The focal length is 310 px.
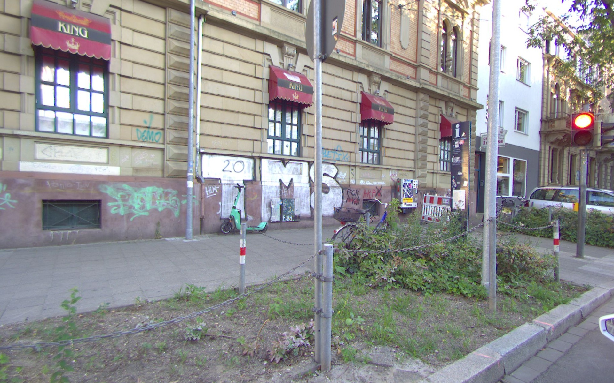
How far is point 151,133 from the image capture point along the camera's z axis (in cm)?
688

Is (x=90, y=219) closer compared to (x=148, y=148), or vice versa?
(x=90, y=219)

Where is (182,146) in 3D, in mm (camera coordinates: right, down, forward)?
(-2859, -1018, 7098)

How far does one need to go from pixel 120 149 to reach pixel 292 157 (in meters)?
4.24

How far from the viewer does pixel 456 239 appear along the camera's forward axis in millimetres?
5530

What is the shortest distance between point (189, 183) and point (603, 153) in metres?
33.5

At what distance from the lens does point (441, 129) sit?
13.3 m

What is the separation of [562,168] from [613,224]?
60.3ft

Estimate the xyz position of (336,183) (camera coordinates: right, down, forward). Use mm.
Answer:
(865, -310, 10007)

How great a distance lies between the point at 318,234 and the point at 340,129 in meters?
3.77

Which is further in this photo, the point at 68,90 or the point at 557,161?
the point at 557,161

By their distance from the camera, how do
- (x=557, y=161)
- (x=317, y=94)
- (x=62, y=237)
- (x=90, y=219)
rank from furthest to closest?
(x=557, y=161), (x=90, y=219), (x=62, y=237), (x=317, y=94)

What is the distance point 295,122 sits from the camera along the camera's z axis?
9.20 metres

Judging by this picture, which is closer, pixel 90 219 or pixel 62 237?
pixel 62 237

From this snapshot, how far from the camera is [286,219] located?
350 inches

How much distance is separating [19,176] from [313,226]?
6.44 meters

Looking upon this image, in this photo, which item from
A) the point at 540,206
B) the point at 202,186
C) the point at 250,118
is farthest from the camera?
the point at 540,206

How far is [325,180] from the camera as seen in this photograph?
9833 mm

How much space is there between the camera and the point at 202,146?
7.47 meters

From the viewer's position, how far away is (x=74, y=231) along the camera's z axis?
236 inches

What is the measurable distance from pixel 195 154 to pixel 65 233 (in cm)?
289

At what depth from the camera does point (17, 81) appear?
18.2 feet

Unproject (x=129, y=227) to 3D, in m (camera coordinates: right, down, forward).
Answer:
(-3.74, 0.67, 6.54)
